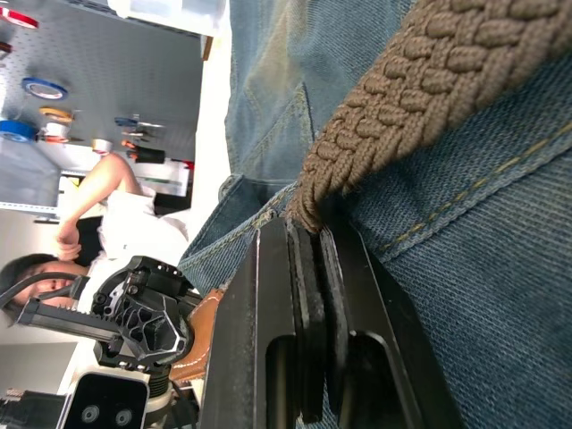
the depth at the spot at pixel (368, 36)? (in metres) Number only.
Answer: 0.11
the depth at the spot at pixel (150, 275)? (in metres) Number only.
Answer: 0.20
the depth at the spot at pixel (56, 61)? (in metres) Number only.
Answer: 0.78
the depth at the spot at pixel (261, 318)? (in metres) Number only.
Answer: 0.06
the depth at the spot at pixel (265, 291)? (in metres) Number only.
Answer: 0.06
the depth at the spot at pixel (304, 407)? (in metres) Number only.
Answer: 0.06
